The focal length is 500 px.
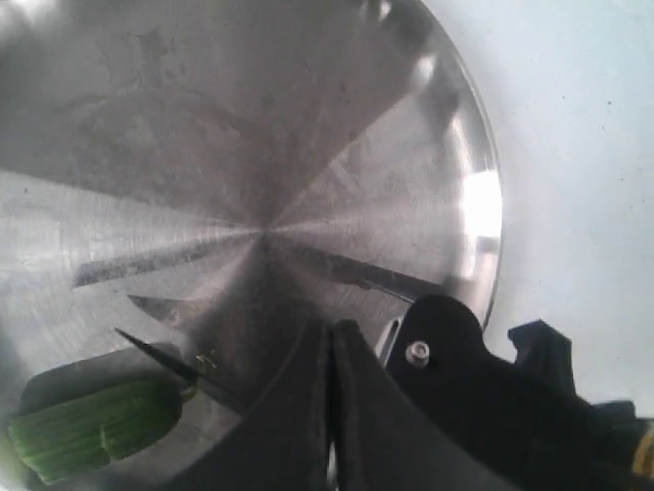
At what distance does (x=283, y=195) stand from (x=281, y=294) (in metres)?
0.045

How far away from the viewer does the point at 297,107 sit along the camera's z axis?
0.762ft

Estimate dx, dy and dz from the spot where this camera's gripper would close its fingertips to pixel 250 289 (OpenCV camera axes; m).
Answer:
(-0.035, -0.002, 0.102)

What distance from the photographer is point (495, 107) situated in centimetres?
28.1

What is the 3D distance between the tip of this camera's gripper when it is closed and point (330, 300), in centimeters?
11.8

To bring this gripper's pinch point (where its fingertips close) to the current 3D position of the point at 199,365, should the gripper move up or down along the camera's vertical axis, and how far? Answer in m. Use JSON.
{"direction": "down", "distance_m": 0.028}

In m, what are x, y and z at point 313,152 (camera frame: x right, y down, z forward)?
(-0.006, -0.033, 0.236)

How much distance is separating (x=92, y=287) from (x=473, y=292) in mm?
187

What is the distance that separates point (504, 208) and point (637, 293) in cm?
13.0

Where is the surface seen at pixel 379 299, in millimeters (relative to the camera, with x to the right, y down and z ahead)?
(27, 38, 249)

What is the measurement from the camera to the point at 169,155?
8.19 inches

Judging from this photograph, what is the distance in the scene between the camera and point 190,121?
0.693 ft

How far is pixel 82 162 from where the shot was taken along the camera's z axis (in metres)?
0.195

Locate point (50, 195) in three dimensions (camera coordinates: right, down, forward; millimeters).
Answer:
(-103, -10, 190)

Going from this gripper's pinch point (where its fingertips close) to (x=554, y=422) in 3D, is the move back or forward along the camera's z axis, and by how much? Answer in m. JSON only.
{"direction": "forward", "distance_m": 0.028}

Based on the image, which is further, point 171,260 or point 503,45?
point 503,45

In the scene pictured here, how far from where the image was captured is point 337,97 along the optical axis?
0.241 metres

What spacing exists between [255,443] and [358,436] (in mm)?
14

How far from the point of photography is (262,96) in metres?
0.225

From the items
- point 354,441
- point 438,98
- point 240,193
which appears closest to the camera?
point 354,441

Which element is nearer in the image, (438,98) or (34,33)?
(34,33)

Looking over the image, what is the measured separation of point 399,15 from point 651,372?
0.288 metres

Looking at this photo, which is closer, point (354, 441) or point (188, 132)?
point (354, 441)

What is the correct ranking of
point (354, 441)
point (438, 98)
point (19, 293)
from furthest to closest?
point (438, 98) > point (19, 293) > point (354, 441)

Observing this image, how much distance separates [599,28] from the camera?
316 millimetres

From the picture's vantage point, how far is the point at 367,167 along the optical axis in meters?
0.249
